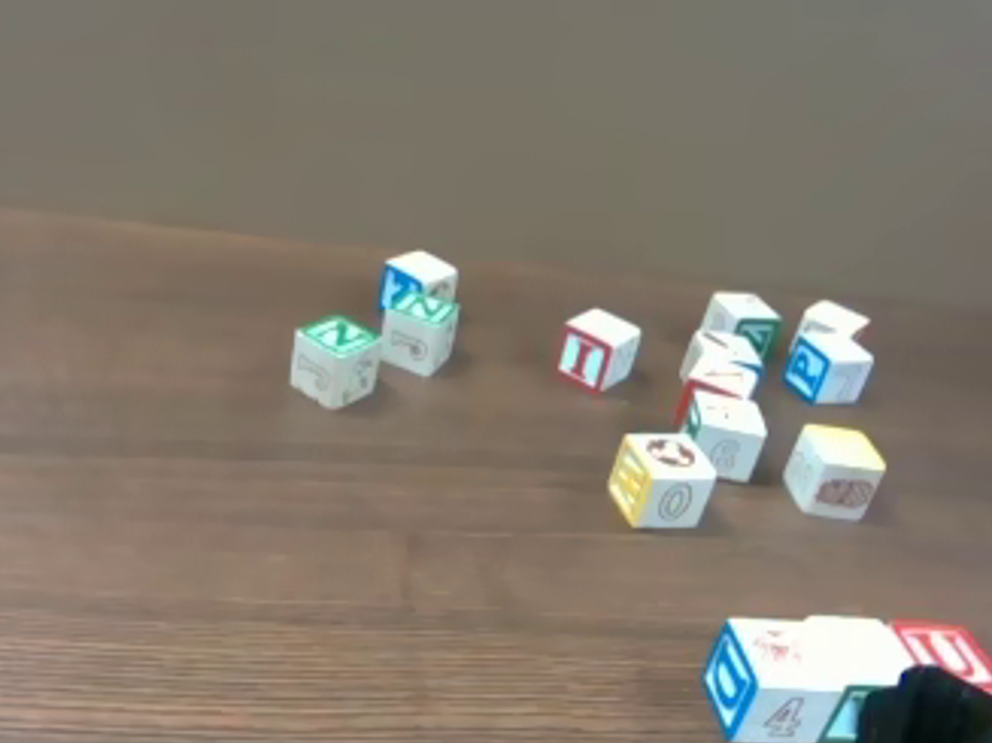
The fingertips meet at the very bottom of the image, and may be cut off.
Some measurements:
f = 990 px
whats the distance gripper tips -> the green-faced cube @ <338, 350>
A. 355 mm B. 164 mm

A

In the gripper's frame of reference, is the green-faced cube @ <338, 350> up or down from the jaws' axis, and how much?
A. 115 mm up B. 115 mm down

B

